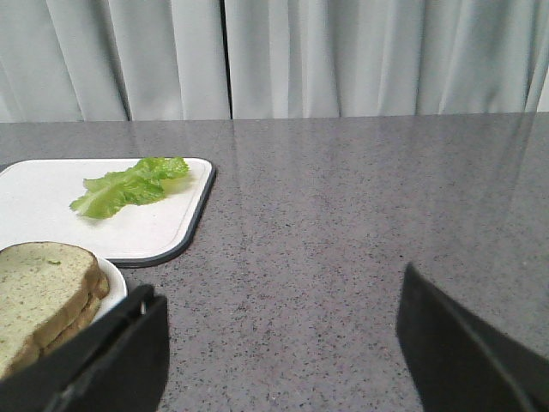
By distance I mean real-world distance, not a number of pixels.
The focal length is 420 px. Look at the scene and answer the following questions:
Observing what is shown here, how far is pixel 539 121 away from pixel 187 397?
72.4 cm

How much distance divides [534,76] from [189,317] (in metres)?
0.718

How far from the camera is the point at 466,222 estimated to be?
471mm

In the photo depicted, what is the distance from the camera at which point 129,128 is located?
76.8cm

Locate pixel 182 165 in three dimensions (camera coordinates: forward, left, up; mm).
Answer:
(559, 118, 41)

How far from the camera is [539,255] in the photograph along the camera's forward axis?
0.418m

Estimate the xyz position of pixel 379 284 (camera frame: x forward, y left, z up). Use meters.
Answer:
(0.389, -0.099, -0.081)

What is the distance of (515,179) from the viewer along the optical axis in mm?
551

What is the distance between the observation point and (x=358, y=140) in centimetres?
68.5

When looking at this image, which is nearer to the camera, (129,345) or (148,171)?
(129,345)

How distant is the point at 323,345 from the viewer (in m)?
0.331

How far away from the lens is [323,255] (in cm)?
42.8

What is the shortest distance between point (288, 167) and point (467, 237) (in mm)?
256

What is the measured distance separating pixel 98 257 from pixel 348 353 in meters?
0.246

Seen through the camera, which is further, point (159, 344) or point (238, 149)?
point (238, 149)

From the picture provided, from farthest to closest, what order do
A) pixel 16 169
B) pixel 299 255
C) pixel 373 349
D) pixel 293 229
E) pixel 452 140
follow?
pixel 452 140
pixel 16 169
pixel 293 229
pixel 299 255
pixel 373 349

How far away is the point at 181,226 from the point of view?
471 mm

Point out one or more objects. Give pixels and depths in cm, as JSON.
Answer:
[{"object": "lettuce", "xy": [129, 185], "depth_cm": 53.1}]
